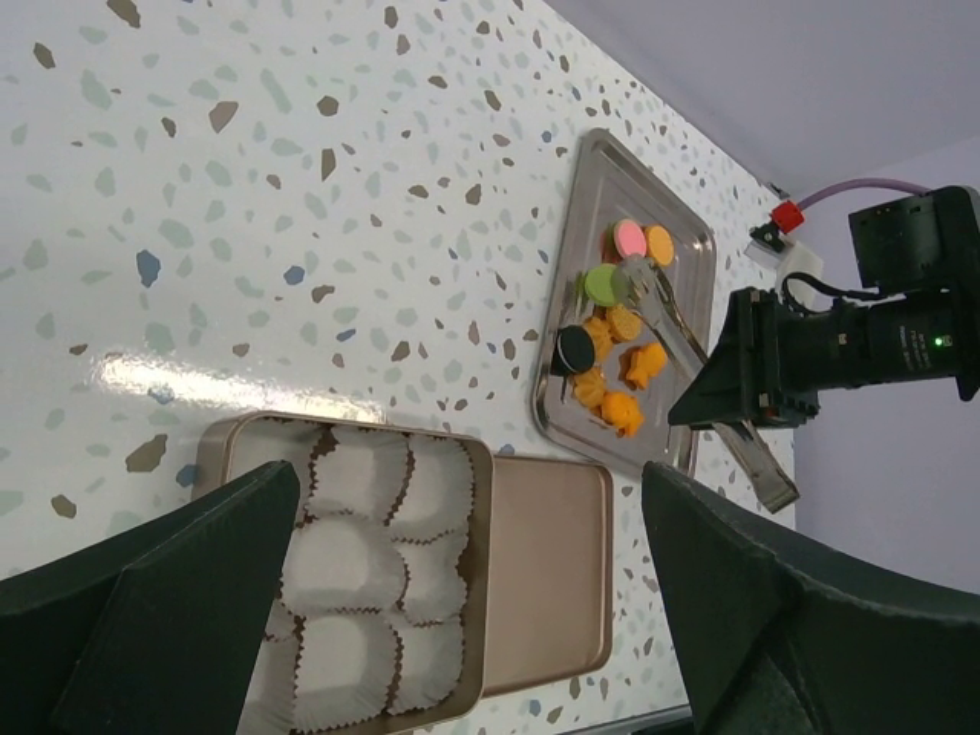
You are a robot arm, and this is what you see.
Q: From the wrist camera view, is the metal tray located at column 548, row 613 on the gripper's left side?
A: No
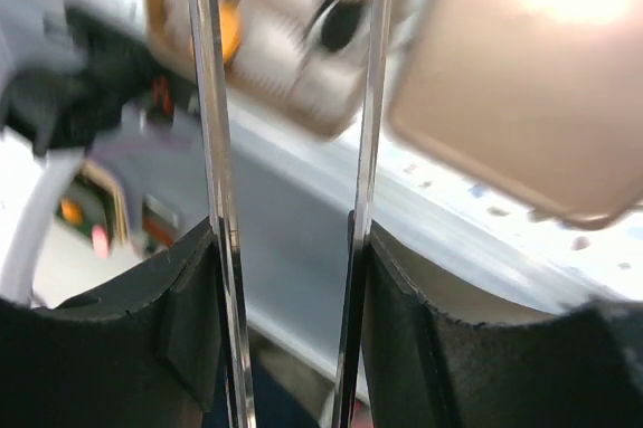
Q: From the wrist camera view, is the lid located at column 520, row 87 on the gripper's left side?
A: No
